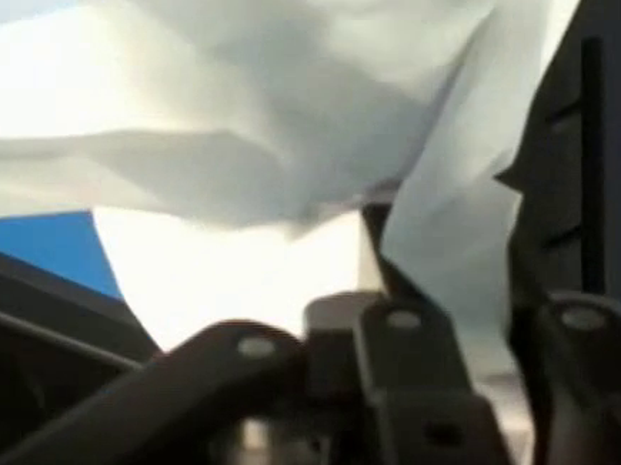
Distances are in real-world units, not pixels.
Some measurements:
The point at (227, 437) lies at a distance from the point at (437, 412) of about 26 mm.
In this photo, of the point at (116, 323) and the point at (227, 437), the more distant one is the point at (116, 323).
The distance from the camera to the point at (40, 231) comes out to 386 mm.
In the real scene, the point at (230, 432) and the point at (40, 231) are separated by 284 mm, point to point.
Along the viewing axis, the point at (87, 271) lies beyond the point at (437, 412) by 288 mm.
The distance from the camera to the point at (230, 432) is 118 mm.
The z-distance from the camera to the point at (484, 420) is 103 mm.
